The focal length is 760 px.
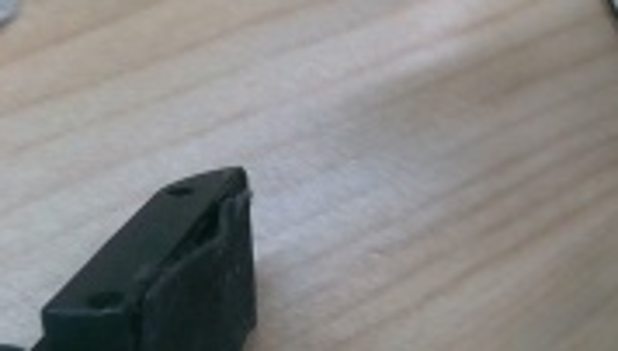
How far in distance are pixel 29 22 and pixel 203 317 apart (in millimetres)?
73

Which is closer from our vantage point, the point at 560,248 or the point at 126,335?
the point at 126,335

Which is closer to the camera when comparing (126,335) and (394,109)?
(126,335)

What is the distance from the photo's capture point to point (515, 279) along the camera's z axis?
0.365ft

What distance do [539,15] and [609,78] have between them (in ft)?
0.056

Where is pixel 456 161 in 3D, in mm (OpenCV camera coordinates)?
(24, -2, 120)

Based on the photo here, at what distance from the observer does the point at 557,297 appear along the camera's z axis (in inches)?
4.33

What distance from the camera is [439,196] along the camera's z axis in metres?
0.117

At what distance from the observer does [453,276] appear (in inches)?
4.39

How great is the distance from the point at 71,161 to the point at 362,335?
0.051 metres

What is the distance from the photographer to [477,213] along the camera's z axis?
0.380ft

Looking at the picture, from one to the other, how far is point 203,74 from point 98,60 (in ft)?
0.054

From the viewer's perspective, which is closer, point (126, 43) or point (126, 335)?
point (126, 335)

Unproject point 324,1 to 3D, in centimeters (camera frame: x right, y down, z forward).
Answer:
(0.3, -3.0, 13.3)

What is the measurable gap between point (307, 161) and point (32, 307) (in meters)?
0.044

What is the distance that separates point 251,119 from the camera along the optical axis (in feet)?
0.403

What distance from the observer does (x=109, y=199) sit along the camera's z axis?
11.6 centimetres

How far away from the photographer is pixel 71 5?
0.132m

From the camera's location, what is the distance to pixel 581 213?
0.116 meters

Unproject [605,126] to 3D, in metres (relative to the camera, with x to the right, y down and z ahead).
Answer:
(0.051, -0.008, 0.123)

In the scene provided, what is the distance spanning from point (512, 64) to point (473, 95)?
0.010 metres
